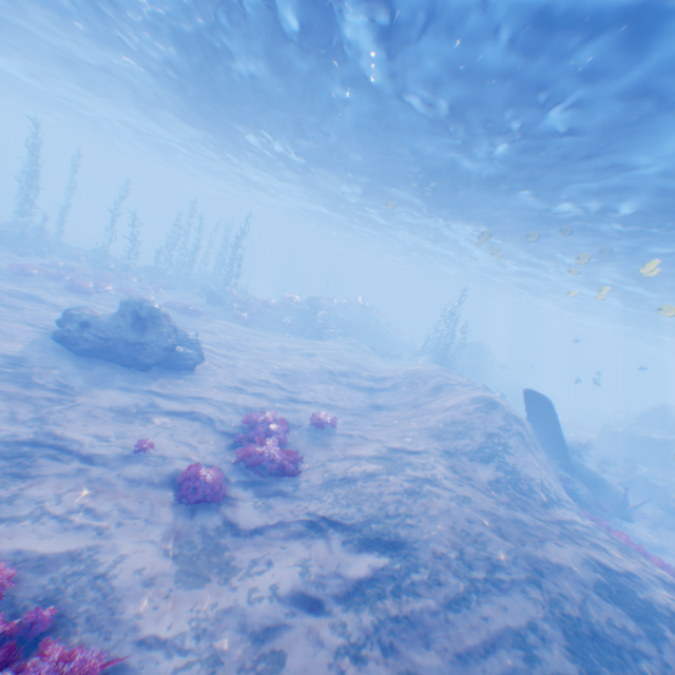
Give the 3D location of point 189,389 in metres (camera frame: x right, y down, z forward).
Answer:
(-5.40, 1.90, 12.30)

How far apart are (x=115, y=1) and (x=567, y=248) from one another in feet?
86.8

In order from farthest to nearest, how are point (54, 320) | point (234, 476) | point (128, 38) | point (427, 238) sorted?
1. point (427, 238)
2. point (128, 38)
3. point (54, 320)
4. point (234, 476)

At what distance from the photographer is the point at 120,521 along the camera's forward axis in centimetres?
629

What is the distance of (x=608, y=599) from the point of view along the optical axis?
5.96 meters

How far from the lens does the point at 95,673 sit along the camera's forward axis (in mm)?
3936

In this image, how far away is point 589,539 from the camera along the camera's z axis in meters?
7.94

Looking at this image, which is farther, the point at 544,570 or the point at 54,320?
the point at 54,320

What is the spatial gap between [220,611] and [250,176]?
37730 mm

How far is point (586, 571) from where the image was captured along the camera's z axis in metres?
6.51

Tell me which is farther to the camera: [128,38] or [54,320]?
[128,38]

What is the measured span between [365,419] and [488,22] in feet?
41.6

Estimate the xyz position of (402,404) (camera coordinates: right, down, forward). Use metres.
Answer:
(3.07, 3.17, 15.96)

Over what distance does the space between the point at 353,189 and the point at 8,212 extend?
41870 mm

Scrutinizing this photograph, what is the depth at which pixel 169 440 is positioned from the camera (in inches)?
359

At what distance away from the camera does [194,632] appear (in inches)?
194

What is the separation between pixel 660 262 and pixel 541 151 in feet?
40.8

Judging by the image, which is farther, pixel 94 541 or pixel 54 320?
pixel 54 320

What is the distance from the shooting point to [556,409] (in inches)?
1791

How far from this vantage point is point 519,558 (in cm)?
641

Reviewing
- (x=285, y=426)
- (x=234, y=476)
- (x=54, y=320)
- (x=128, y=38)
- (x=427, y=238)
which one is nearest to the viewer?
(x=234, y=476)

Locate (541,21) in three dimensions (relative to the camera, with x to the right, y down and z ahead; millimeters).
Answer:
(4724, -7312, 7812)

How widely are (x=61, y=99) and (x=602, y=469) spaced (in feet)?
186
